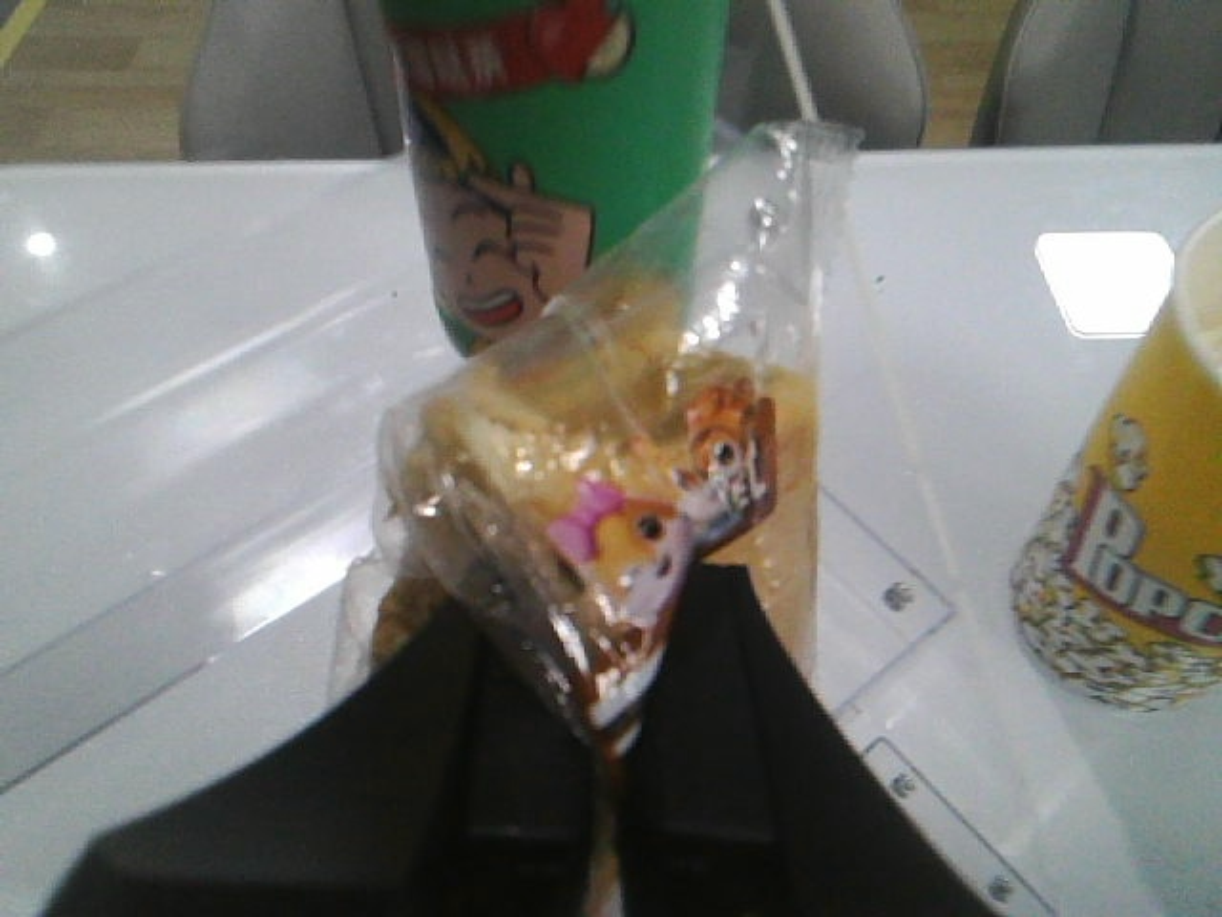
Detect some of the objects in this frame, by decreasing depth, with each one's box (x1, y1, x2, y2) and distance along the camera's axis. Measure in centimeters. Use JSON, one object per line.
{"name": "gray chair", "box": [181, 0, 928, 160], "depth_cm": 60.7}
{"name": "yellow popcorn cup", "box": [1012, 214, 1222, 711], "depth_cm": 32.9}
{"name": "green chip can", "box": [382, 0, 727, 353], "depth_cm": 16.1}

